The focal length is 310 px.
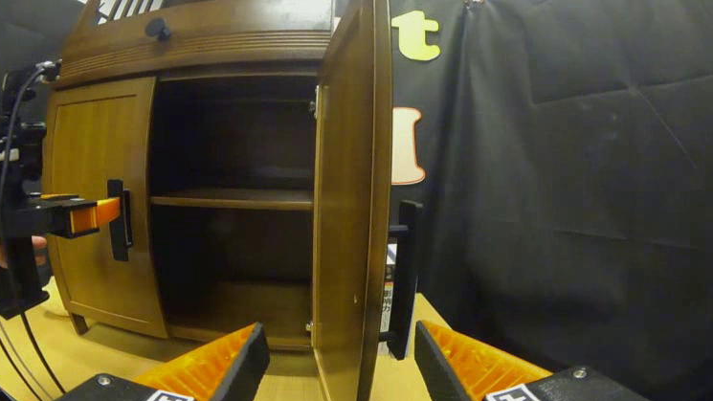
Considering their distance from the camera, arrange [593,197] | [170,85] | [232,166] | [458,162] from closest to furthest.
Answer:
[170,85] → [593,197] → [232,166] → [458,162]

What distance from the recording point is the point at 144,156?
38.8 cm

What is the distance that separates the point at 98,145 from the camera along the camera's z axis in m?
0.371

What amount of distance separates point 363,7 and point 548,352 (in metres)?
0.828

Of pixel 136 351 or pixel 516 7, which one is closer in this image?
pixel 136 351

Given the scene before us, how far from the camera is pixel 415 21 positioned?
3.581 feet

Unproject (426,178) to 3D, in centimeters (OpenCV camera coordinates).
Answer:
(25.9, -9.1, 111.4)

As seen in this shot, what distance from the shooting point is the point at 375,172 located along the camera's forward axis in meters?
0.154

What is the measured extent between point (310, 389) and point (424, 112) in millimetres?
1054

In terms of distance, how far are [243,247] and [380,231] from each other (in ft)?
2.474

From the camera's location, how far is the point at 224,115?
736mm

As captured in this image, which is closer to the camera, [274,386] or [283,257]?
[274,386]

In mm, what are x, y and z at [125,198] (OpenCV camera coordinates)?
(-355, 0, 379)

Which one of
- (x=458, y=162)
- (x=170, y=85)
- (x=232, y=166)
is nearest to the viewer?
(x=170, y=85)

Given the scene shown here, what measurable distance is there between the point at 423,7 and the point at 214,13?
109.4 cm

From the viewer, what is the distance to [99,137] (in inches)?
14.55

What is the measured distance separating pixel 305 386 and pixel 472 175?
812 mm

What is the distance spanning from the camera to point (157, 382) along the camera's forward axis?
75 millimetres

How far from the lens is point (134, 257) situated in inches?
15.71

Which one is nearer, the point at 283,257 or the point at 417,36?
the point at 283,257

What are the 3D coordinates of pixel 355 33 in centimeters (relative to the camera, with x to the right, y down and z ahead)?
(0.1, -13.6, 19.1)

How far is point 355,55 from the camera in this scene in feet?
0.627

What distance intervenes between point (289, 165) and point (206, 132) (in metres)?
0.251
